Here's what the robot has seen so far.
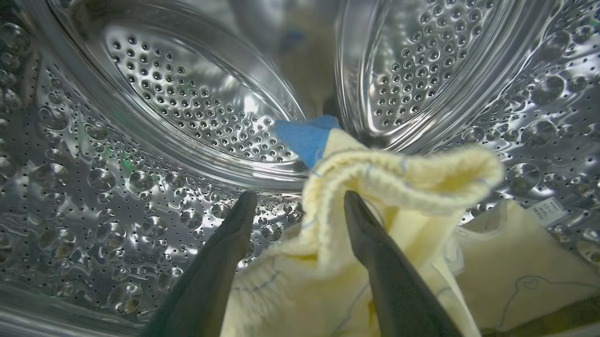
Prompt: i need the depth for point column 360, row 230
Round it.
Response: ~3 inches.

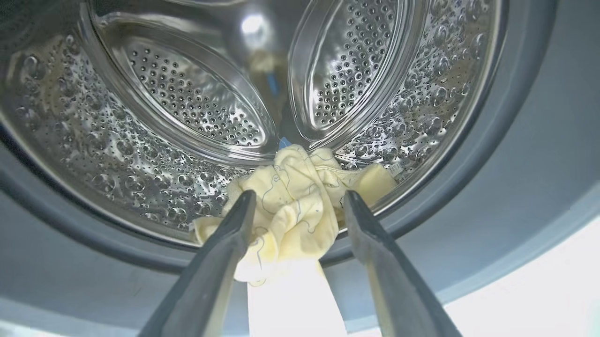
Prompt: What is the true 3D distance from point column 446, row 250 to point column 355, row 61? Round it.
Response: ~12 inches.

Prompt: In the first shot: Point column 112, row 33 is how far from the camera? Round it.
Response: ~10 inches.

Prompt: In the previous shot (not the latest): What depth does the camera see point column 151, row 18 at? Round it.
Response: ~9 inches.

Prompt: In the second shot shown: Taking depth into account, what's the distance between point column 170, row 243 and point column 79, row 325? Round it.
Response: ~4 inches.

